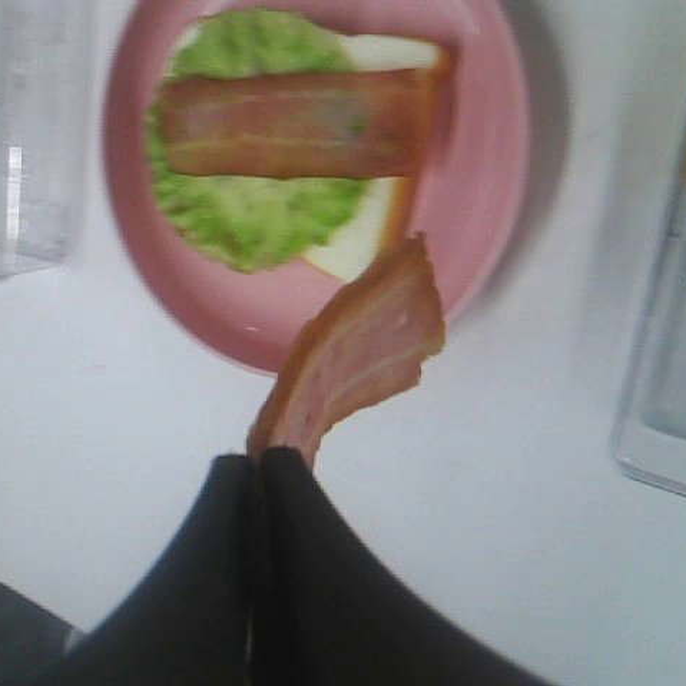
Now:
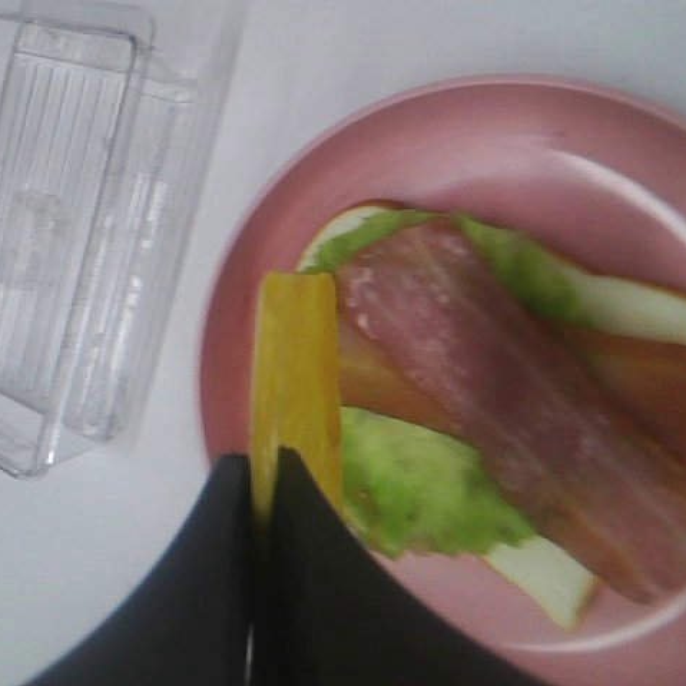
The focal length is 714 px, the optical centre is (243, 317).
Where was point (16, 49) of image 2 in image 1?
out of view
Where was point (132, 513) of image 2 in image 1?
[85, 309]
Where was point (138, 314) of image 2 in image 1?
[64, 153]
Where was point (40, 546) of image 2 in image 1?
[24, 352]
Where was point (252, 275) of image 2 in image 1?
[133, 95]
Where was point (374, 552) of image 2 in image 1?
[239, 275]
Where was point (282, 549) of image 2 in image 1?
on the gripper
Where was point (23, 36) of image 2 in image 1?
out of view
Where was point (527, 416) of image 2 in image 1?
[317, 146]
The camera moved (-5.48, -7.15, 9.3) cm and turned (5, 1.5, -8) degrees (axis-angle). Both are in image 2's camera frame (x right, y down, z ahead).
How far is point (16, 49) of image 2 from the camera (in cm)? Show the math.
In image 1: out of view, so can't triangulate
Estimated depth: about 37.5 cm
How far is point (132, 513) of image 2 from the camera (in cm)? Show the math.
In image 1: (85, 309)
Lens distortion: small
Corrected for the turn = (85, 309) rotated by (-5, -1.5, 8) degrees = (63, 348)
Shift in y = 348 - 513 = -165 px
Pixels from centre = 348 - 317 = 31 px
Depth = (focal length * move down - pixels from centre * move ahead) / shift = (714 * (-7.15) - 31 * 9.3) / (-165) = (-5105.1 - 288.3) / (-165) = -5393.4 / (-165) = 32.7 cm
